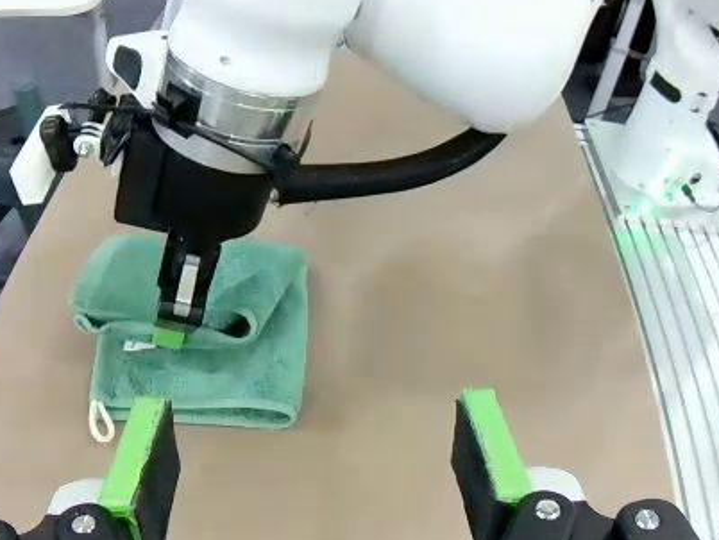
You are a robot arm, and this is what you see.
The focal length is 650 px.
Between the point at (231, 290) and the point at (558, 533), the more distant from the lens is the point at (231, 290).
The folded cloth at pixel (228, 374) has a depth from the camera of 51.1 cm.
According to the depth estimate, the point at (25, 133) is 137.3 cm from the camera.
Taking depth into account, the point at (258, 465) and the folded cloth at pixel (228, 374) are 8.4 cm apart.
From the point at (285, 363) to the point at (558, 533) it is 43.7 cm.
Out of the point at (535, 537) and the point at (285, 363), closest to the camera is the point at (535, 537).
